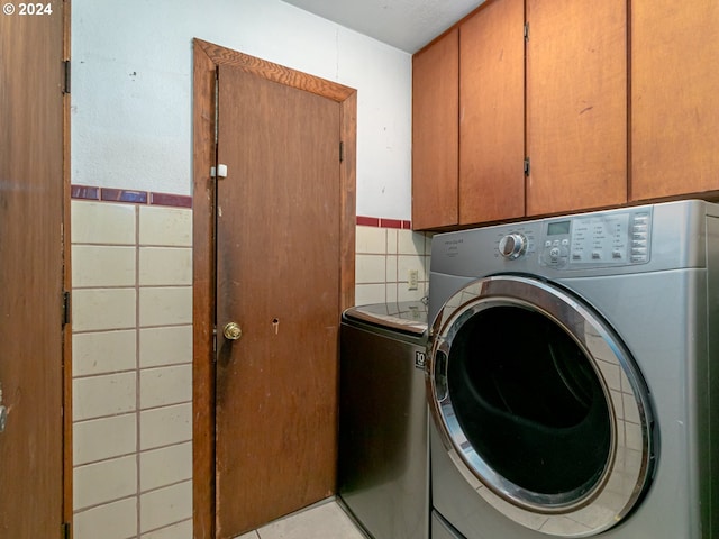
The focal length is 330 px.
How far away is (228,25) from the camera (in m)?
1.33

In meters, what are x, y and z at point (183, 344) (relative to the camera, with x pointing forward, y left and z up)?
(1.25, 0.66, -0.28)

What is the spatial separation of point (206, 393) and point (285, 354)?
334mm

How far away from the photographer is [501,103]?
4.59 ft

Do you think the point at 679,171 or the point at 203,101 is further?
the point at 203,101

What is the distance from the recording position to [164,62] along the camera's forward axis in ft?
4.02

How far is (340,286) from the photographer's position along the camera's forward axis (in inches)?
62.2

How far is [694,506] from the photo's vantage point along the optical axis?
1.81 ft

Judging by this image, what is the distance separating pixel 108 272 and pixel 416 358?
1073 mm

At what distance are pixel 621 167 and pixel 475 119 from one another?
0.64 meters

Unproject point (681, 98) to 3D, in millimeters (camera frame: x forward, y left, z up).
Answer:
(946, -915, 487)

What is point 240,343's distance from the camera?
4.37ft

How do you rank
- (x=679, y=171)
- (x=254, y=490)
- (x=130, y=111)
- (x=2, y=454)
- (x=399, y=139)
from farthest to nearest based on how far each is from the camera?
1. (x=399, y=139)
2. (x=254, y=490)
3. (x=130, y=111)
4. (x=679, y=171)
5. (x=2, y=454)

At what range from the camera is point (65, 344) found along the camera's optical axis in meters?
1.05

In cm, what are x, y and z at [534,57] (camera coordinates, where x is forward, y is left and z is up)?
(129, -68, 82)

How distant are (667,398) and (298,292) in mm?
1206

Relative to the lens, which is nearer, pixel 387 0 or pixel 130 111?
pixel 130 111

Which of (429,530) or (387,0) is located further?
(387,0)

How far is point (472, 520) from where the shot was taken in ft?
2.91

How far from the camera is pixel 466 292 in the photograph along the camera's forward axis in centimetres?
86

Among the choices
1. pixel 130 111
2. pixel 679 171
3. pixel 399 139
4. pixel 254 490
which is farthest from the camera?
pixel 399 139

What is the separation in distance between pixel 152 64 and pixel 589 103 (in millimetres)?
1546

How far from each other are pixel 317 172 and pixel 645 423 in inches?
53.6
